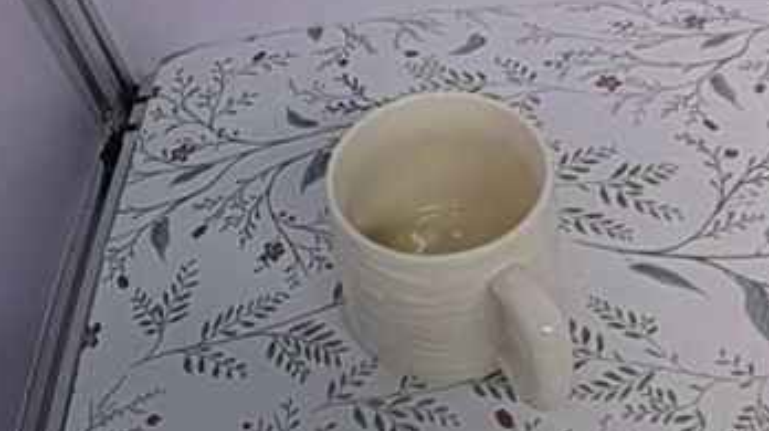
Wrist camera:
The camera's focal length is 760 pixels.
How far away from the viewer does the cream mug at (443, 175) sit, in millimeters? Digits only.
335
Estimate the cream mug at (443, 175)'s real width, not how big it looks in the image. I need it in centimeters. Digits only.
8.6
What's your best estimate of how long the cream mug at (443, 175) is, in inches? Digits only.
4.8
